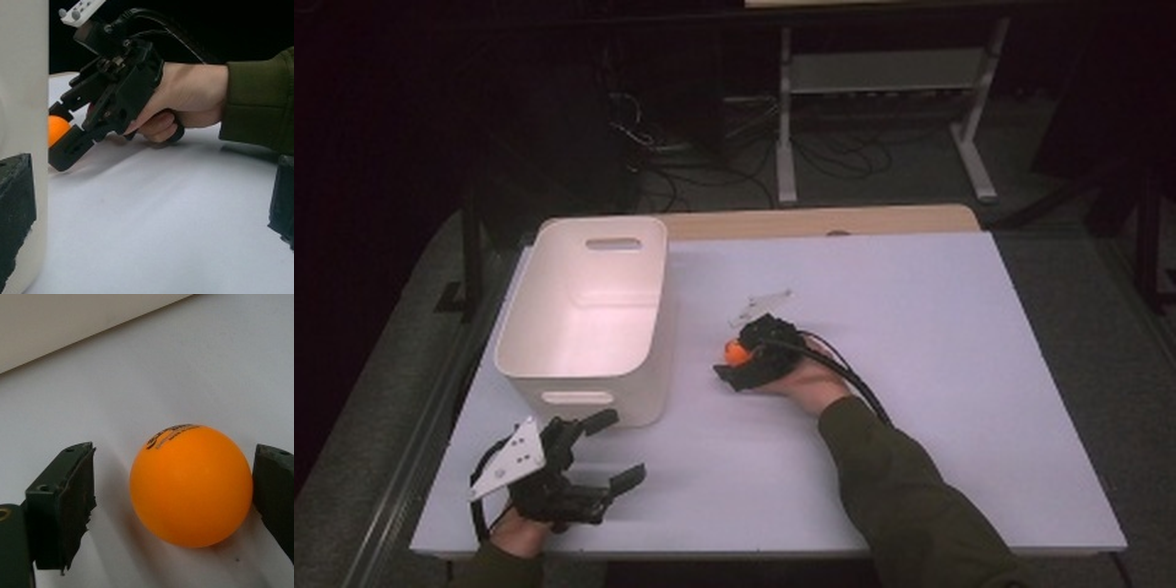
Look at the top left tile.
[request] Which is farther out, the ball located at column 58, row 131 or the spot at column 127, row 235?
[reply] The ball located at column 58, row 131 sits farther back.
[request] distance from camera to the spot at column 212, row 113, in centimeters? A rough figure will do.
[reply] The spot at column 212, row 113 sits about 31 cm away.
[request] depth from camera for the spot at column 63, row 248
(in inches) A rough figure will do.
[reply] The spot at column 63, row 248 sits about 7 in away.
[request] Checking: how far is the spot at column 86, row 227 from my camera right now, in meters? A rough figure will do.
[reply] 0.21 m, roughly.
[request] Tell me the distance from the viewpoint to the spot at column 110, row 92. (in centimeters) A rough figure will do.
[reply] Roughly 26 cm from the viewpoint.
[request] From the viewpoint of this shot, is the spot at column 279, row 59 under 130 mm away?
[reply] Nope.
